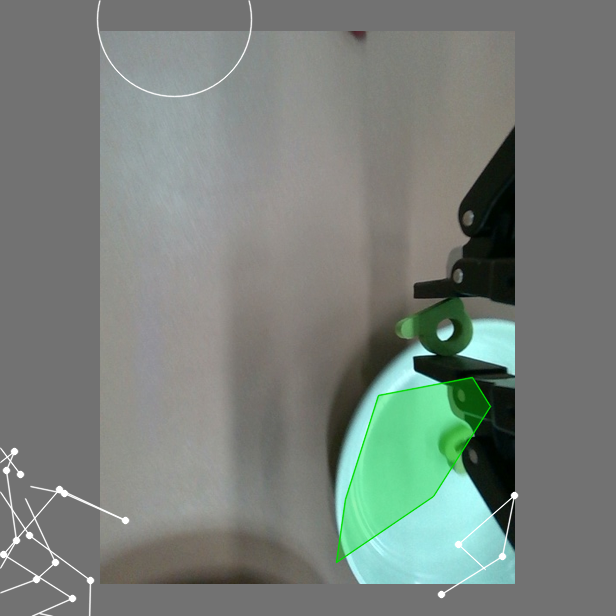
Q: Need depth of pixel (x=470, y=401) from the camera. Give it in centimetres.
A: 11
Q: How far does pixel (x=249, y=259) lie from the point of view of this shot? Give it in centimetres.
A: 20
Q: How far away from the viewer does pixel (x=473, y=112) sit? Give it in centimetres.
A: 23
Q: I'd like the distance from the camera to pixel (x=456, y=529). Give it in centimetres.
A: 24
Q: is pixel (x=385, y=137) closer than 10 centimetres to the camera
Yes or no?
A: No
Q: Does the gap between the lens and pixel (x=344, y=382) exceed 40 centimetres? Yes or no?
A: No
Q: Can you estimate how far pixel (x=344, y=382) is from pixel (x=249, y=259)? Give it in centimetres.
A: 10
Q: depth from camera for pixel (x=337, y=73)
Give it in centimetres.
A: 20
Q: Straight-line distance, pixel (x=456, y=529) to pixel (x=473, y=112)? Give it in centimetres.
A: 30
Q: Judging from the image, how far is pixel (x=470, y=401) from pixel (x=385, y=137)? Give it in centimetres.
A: 17
